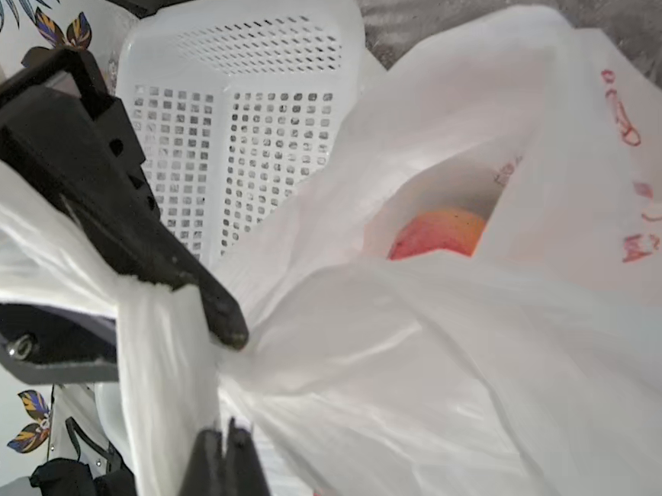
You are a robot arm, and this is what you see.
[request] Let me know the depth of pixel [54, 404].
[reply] 76.8 cm
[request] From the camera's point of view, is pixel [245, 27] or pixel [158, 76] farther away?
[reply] pixel [158, 76]
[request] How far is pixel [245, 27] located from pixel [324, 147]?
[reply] 11.6 cm
